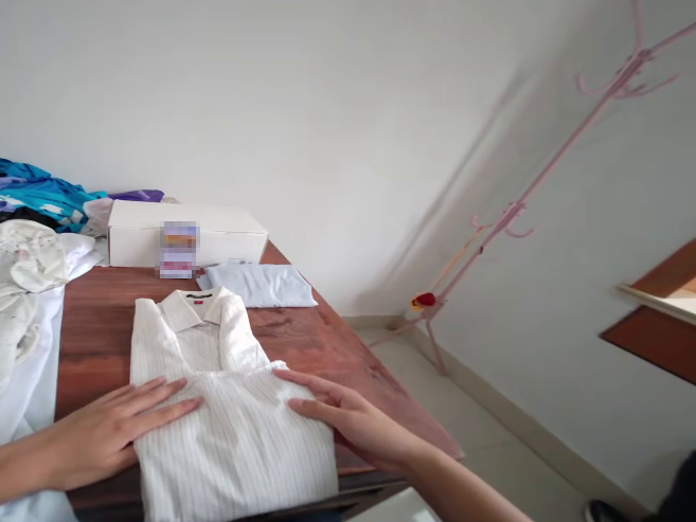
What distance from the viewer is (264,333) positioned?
21.74 inches

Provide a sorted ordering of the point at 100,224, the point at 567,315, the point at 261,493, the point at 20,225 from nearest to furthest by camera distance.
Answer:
the point at 261,493 < the point at 20,225 < the point at 100,224 < the point at 567,315

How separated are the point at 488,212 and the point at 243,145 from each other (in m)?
1.171

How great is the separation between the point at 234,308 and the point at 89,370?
0.244m

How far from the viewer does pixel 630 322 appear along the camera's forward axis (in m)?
1.481

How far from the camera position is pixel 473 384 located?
5.608 feet

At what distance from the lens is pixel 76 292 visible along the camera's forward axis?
1.536 feet

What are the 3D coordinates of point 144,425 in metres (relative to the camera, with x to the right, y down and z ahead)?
(-0.193, 0.220, 0.274)

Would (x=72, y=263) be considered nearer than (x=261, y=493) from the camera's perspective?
No

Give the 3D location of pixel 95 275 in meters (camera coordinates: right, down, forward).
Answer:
(-0.493, 0.038, 0.536)

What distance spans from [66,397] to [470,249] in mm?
1474

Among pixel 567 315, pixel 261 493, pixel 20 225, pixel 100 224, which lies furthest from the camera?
pixel 567 315

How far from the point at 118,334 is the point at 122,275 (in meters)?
0.224

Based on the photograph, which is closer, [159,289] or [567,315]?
[159,289]

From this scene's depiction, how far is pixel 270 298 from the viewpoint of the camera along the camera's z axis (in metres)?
0.619

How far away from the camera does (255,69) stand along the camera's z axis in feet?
3.369

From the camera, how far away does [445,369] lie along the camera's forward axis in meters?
1.824

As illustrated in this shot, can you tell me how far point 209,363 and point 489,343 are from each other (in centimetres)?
143.5

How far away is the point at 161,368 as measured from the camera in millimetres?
373

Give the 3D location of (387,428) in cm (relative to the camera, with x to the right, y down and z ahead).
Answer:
(3.4, 21.0, 34.3)

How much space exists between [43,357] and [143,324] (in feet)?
0.471

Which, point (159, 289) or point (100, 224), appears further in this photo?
point (100, 224)

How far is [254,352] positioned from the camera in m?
0.467
